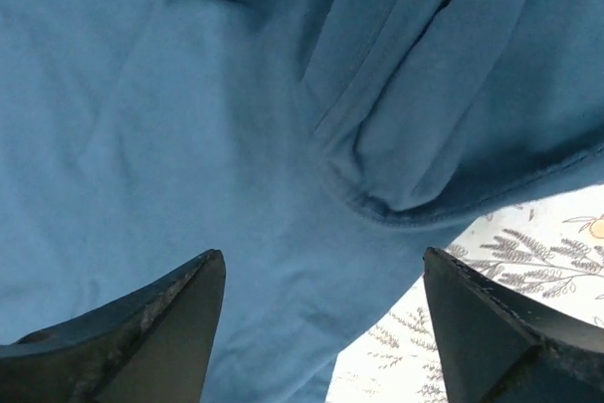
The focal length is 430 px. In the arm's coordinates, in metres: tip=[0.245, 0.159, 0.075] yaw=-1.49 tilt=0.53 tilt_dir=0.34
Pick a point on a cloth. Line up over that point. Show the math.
Cloth: pixel (261, 110)
Where the gripper would land: (338, 213)
Error right in the picture ≈ -0.041 m
Error up in the picture ≈ 0.039 m
Picture right, in the arm's axes = (cos(yaw), sin(yaw)) = (cos(-1.49), sin(-1.49)) = (0.081, -0.997)
Picture up, in the arm's axes = (-sin(yaw), cos(yaw)) = (0.997, 0.081)
Move = error right × picture right + error up × picture up = -0.041 × (0.081, -0.997) + 0.039 × (0.997, 0.081) = (0.036, 0.044) m
Target = tip + move = (0.245, 0.159) + (0.036, 0.044) = (0.281, 0.203) m
Distance to move = √(0.036² + 0.044²) = 0.057 m
Lined up before the move (within 0.02 m)? 0.057 ≥ 0.02, so no
